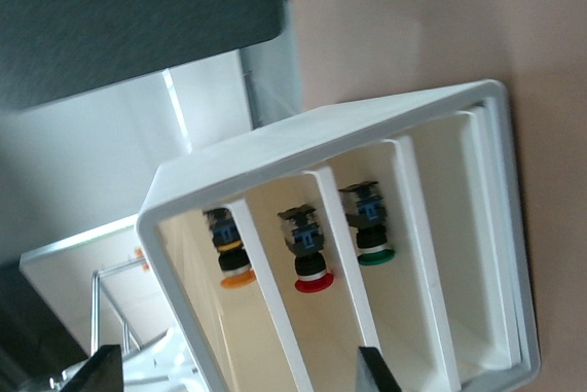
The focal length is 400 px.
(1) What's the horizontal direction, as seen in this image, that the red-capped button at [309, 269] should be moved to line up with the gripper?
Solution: Left
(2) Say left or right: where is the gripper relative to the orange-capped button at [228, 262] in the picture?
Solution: Right
